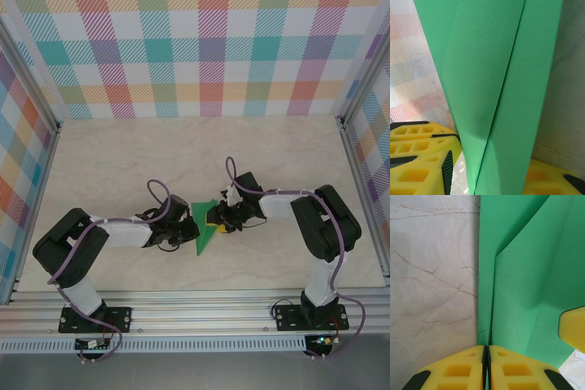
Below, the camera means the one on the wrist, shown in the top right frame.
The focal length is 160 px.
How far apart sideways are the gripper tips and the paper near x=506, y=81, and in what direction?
right by 1.2 centimetres
